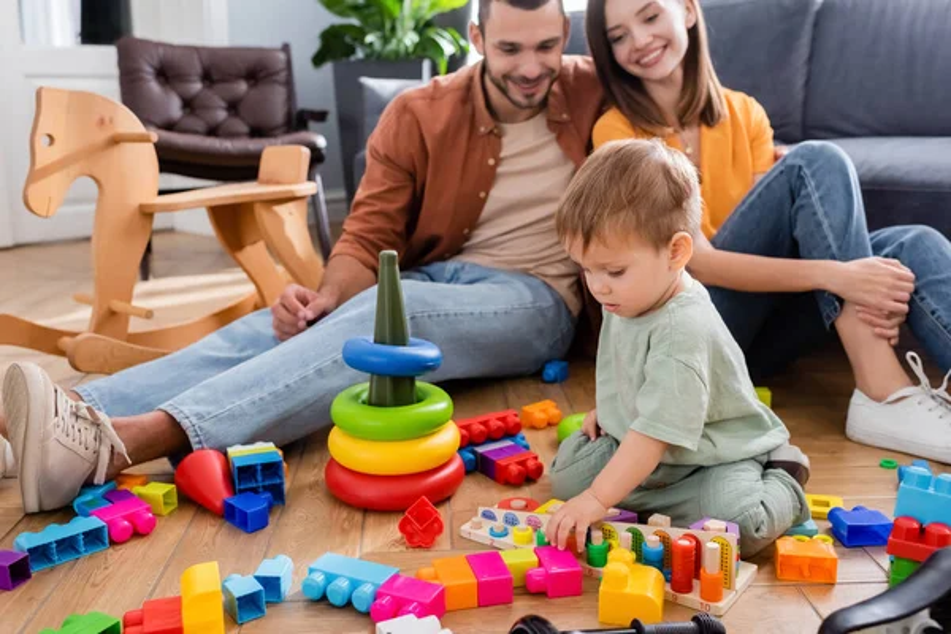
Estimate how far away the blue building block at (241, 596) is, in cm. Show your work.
Edges: (240, 574), (240, 624)
Real span ≈ 5.6 cm
Apparent span = 624 - 574 = 50 px
Focal length ≈ 930 px
Depth = focal length × real span / apparent span = 930 × 5.6 / 50 = 104.2 cm
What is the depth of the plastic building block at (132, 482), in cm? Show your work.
Edges: (116, 479), (148, 481)
Real span ≈ 4.7 cm
Apparent span = √((148 - 116)² + (481 - 479)²) = 32 px
Depth = focal length × real span / apparent span = 930 × 4.7 / 32 = 136.6 cm
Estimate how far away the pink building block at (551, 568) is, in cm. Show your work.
Edges: (526, 572), (583, 572)
Real span ≈ 6.6 cm
Apparent span = 583 - 526 = 57 px
Depth = focal length × real span / apparent span = 930 × 6.6 / 57 = 107.7 cm
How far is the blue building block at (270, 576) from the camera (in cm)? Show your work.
Edges: (276, 555), (276, 603)
Real span ≈ 5.5 cm
Apparent span = 603 - 555 = 48 px
Depth = focal length × real span / apparent span = 930 × 5.5 / 48 = 106.6 cm
